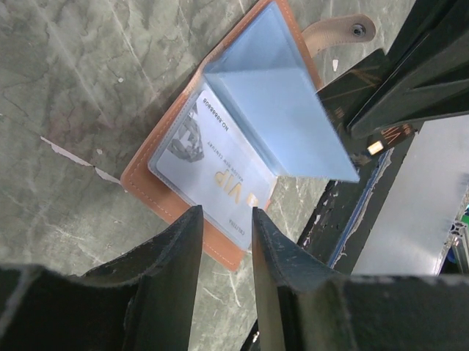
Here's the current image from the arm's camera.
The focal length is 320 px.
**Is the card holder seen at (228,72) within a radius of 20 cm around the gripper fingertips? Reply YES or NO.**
YES.

